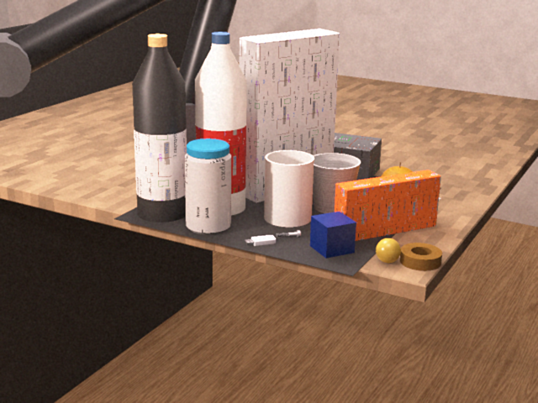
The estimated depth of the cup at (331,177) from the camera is 1.42m.
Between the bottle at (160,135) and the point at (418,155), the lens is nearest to the bottle at (160,135).
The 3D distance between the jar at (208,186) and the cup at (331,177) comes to 0.23m.
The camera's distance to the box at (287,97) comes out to 1.47m.
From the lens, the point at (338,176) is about 1.42m away.
